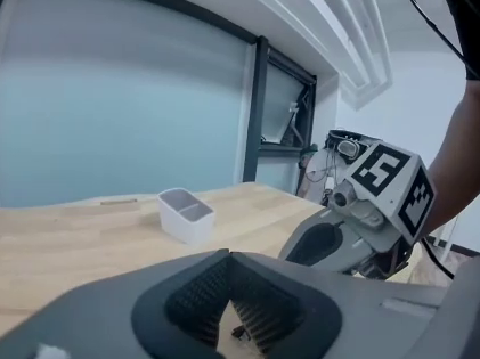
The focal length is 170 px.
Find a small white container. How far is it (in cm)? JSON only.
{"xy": [190, 225], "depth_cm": 34.9}
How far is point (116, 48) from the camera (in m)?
0.71
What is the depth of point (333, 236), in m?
0.18
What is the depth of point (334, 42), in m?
1.29
